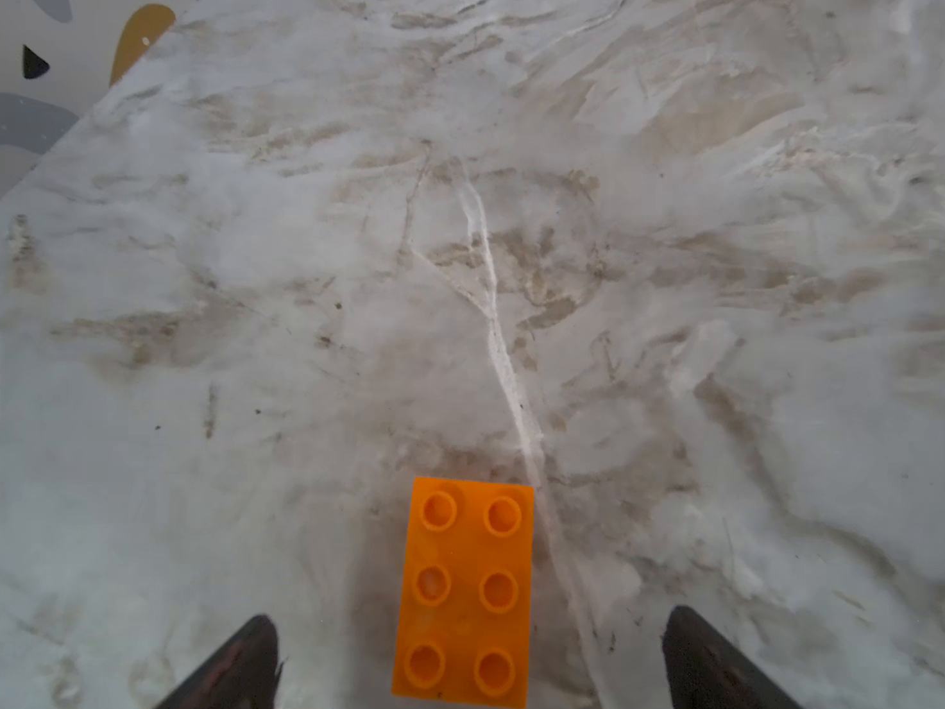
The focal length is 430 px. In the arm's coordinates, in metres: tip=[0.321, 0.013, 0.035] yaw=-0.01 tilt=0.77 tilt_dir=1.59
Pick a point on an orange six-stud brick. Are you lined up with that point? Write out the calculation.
Orange six-stud brick: at (465, 592)
Where the gripper would land if lowered straight down: (466, 635)
Error right in the picture ~ 0.000 m
Error up in the picture ~ 0.009 m
Picture right, in the arm's axes = (cos(yaw), sin(yaw)) = (cos(-0.01), sin(-0.01)) = (1.000, -0.010)
Picture up, in the arm's axes = (-sin(yaw), cos(yaw)) = (0.010, 1.000)
Move = error right * picture right + error up * picture up = 0.000 * (1.000, -0.010) + 0.009 * (0.010, 1.000) = (0.000, 0.009) m
New position = tip + move = (0.321, 0.013) + (0.000, 0.009) = (0.321, 0.022) m
Distance to move = sqrt(0.000**2 + 0.009**2) = 0.009 m
Lined up (within 0.02 m)? 0.009 < 0.02, so yes
